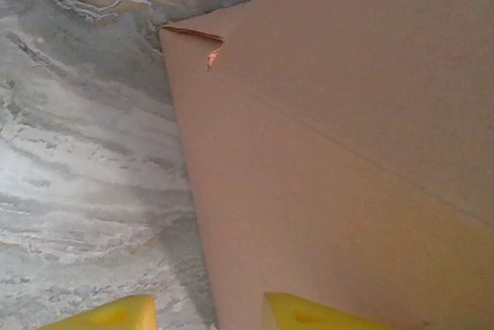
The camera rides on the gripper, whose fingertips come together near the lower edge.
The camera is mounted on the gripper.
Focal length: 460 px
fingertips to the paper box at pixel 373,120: Right: 0.027 m, then up: 0.043 m, then forward: 0.001 m
